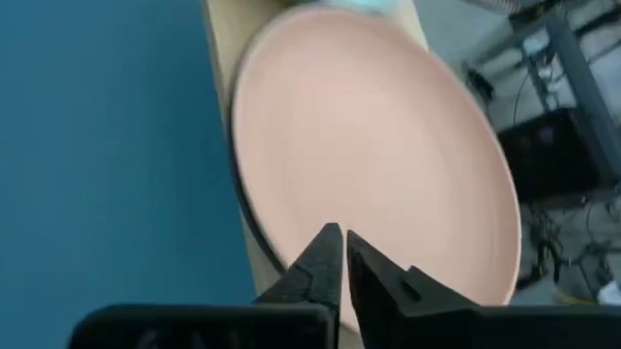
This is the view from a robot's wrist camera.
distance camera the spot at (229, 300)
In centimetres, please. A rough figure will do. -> Approximately 29 centimetres.
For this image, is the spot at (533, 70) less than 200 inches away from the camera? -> yep
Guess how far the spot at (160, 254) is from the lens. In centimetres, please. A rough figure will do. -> About 27 centimetres.
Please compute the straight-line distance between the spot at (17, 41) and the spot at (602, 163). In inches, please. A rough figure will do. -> roughly 90 inches
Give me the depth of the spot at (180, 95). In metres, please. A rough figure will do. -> It's 0.31 metres away.
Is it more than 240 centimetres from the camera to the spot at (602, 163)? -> nope
